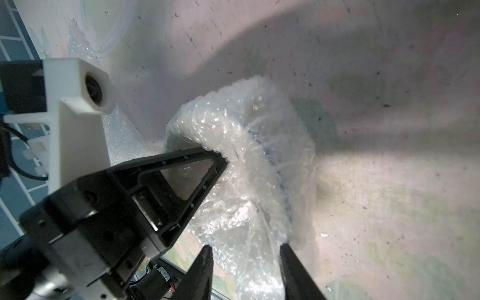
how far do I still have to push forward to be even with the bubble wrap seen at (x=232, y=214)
Roughly 4.1 centimetres
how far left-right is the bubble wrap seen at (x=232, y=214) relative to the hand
0.8 centimetres to the left
